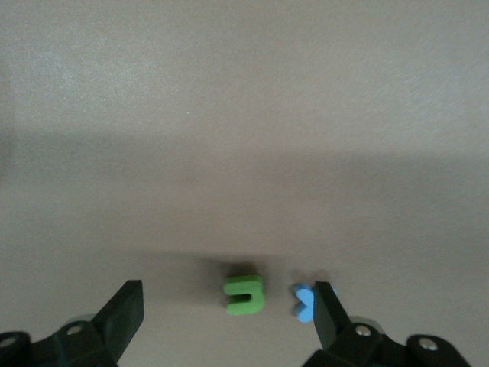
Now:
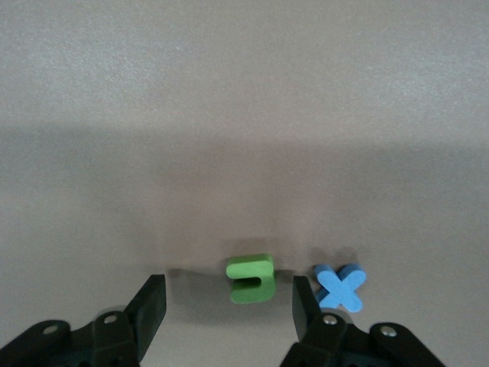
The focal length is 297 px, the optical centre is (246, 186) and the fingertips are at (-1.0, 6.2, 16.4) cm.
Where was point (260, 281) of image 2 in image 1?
[251, 297]
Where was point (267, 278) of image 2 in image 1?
[256, 294]
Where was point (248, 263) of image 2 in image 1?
[242, 282]
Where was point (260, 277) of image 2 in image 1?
[251, 294]
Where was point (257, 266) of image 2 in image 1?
[249, 285]
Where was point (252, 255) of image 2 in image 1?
[245, 275]
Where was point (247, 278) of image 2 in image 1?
[240, 295]
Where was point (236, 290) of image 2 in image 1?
[231, 303]
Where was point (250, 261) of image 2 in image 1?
[243, 281]
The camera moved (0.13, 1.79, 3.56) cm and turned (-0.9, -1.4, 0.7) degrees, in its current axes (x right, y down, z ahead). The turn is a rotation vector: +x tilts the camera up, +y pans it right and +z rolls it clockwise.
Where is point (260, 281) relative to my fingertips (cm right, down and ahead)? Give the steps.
In image 1: (251, 297)
Lens distortion: small
With the camera's turn undone = (251, 297) rotated by (0.9, 1.4, -0.7) degrees = (260, 292)
Parallax in y = 292 - 281 = 11 px
Pixels from centre = 292 - 186 = 106 px
Depth = (focal length * move down - pixels from centre * move ahead) / parallax = (297 * 1.79 - 106 * 3.56) / 11 = (531.63 - 377.36) / 11 = 154.27 / 11 = 14.0 cm
Right of the camera = (x - centre x) * depth / focal length = (260 - 246) * 14.0 / 297 = 0.7 cm
Down from the camera = (y - centre y) * depth / focal length = (281 - 186) * 14.0 / 297 = 4.5 cm
Offset = (right, down, depth) - fingertips = (0.7, 4.5, 14.0) - (-1.0, 6.2, 16.4) = (1.7, -1.7, -2.4) cm
Would the fingertips close on that exact spot? no
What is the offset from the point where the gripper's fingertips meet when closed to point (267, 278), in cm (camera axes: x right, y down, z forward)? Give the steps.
In image 1: (256, 294)
Lens distortion: small
With the camera's turn undone = (256, 294) rotated by (0.9, 1.4, -0.7) degrees = (264, 289)
Parallax in y = 289 - 278 = 11 px
Pixels from centre = 289 - 186 = 103 px
Depth = (focal length * move down - pixels from centre * move ahead) / parallax = (297 * 1.79 - 103 * 3.56) / 11 = (531.63 - 366.68) / 11 = 164.95 / 11 = 15.0 cm
Right of the camera = (x - centre x) * depth / focal length = (267 - 246) * 15.0 / 297 = 1.1 cm
Down from the camera = (y - centre y) * depth / focal length = (278 - 186) * 15.0 / 297 = 4.6 cm
Offset = (right, down, depth) - fingertips = (1.1, 4.6, 15.0) - (-1.0, 6.2, 16.4) = (2.1, -1.6, -1.4) cm
Would the fingertips close on that exact spot? maybe
